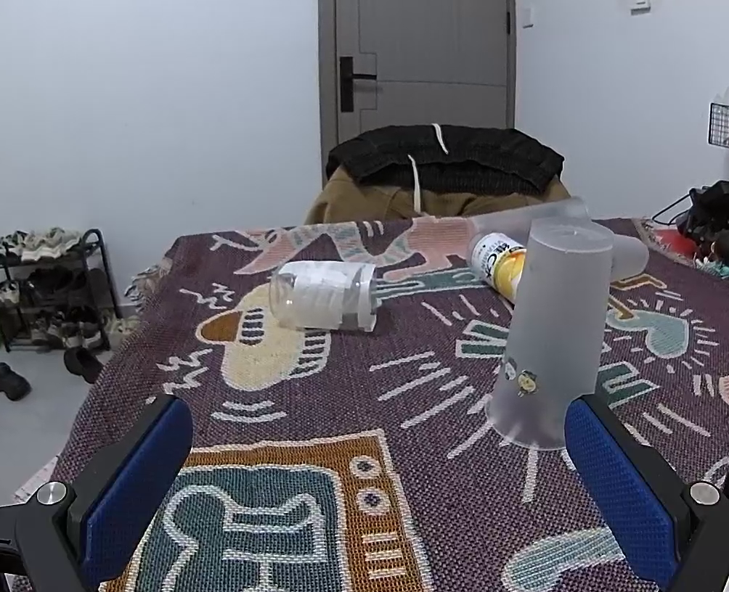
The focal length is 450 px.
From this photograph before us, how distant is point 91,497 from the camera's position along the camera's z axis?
2.59 inches

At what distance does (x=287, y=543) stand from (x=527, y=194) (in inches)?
31.17

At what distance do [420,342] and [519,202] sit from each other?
0.533 m

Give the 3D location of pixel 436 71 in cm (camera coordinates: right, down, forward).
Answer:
(30.7, -96.7, 174.2)

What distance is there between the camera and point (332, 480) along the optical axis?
0.904 ft

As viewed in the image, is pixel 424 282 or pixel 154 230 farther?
pixel 154 230

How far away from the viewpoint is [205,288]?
0.543m

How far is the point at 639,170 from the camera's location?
3.783 feet

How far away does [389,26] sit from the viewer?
1.625 m

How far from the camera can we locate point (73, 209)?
1691 mm

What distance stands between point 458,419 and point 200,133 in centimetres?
173.3

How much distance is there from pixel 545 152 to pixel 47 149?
196.1cm

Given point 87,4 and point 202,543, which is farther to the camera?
point 87,4

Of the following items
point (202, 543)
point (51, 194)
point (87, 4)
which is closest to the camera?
point (202, 543)

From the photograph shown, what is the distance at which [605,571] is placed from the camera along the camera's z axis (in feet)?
0.630

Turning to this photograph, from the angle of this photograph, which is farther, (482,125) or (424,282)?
(482,125)

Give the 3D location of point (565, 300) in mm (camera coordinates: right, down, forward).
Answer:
(124, 4, 256)

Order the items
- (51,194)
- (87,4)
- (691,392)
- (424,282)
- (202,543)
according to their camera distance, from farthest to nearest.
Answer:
(51,194) → (87,4) → (424,282) → (691,392) → (202,543)

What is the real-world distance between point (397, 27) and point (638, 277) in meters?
1.558

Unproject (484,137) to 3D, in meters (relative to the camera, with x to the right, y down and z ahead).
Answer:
(0.257, -0.337, 0.890)

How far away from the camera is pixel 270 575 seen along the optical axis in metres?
0.209

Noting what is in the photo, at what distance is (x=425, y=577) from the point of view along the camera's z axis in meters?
0.209

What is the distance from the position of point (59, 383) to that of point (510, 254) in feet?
5.970
